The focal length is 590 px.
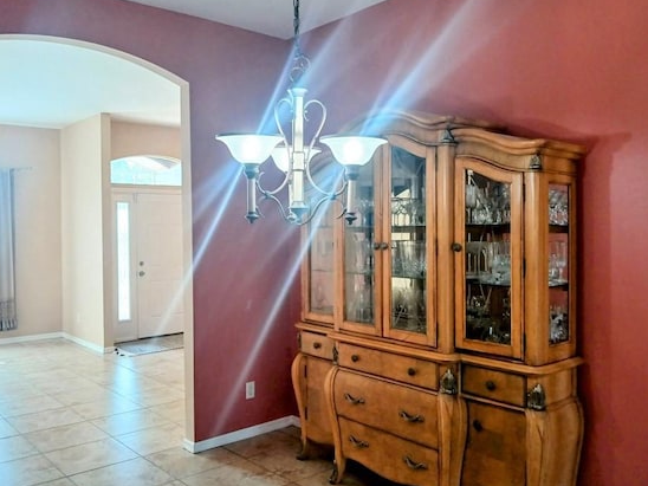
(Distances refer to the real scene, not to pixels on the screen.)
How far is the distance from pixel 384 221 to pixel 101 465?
7.69 feet

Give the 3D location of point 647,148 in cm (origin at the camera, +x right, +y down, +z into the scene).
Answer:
(140, -41, 260)

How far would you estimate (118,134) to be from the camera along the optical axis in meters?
7.59

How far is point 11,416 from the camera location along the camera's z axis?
4.65 metres

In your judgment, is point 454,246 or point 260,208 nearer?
point 454,246

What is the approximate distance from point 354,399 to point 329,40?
2433 millimetres

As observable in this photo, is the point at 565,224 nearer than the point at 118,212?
Yes

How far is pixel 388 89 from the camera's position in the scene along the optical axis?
3.72m

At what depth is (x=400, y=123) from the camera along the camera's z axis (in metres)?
3.05

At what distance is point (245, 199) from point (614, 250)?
2.39 metres

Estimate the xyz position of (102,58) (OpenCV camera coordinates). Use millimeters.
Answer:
(-1808, -1504, 4709)

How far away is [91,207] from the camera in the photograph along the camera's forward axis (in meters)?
7.27

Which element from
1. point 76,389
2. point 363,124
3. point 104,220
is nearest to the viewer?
point 363,124

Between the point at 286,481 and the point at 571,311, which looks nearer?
the point at 571,311

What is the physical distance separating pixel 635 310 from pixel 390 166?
1329mm

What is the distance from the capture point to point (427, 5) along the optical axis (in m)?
3.47

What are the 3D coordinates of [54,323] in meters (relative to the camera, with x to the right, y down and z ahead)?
(-3.73, 1.11, 8.05)

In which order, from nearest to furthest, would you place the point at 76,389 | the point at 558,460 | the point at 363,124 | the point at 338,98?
the point at 558,460, the point at 363,124, the point at 338,98, the point at 76,389

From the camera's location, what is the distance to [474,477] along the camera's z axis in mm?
2870

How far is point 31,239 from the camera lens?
307 inches

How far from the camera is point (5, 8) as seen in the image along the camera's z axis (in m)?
3.12

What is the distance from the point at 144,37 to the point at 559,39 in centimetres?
244

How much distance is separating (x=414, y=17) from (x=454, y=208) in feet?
4.52
